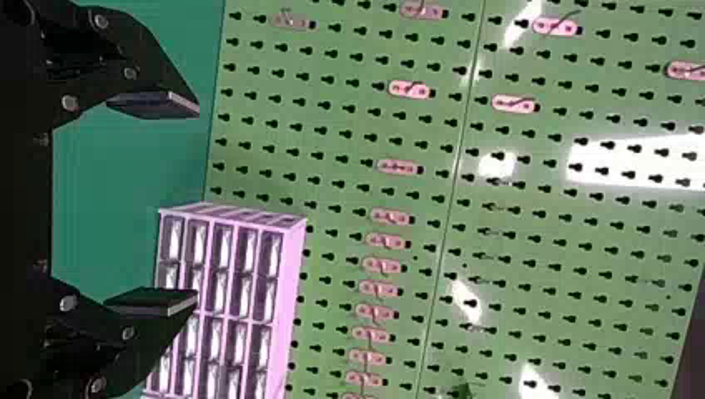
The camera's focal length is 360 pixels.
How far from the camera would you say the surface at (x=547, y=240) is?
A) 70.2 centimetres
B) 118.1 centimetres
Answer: A)
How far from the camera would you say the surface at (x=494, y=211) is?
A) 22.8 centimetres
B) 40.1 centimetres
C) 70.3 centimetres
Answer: C)
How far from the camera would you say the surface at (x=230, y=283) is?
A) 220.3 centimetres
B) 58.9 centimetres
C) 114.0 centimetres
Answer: B)
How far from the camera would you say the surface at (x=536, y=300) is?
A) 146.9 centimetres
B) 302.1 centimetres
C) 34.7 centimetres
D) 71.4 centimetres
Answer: D)
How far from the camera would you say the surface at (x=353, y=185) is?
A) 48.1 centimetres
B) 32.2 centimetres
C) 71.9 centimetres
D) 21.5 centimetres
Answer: C)
